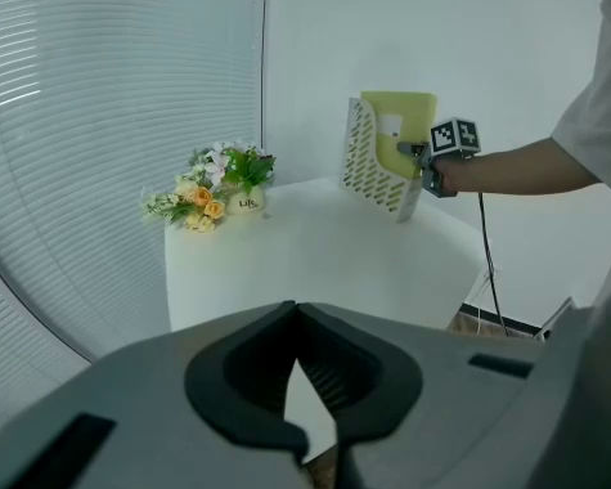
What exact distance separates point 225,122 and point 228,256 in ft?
2.05

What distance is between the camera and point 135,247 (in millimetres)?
607

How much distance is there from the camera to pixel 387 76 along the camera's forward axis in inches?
22.11

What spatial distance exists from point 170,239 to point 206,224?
0.312 feet

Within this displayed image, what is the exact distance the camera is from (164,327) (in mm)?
885

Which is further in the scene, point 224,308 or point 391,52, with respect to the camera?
point 391,52

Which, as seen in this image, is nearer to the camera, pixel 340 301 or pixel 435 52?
pixel 340 301

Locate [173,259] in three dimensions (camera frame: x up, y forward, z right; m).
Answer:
(-0.039, 0.358, -0.274)

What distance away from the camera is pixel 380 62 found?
544mm

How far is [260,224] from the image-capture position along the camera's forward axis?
1.549 feet

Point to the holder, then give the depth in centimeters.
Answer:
[372, 162], 53.1 centimeters

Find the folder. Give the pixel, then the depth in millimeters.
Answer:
[400,116], 413 millimeters

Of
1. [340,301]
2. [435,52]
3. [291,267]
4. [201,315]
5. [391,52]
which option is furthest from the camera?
[391,52]

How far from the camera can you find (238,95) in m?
0.64

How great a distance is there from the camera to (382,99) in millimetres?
428

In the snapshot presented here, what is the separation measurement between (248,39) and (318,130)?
0.53 metres

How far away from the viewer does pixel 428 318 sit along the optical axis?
304 mm

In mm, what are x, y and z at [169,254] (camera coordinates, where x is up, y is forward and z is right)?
(-30, 367, -291)

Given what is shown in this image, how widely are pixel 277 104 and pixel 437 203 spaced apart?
0.90m
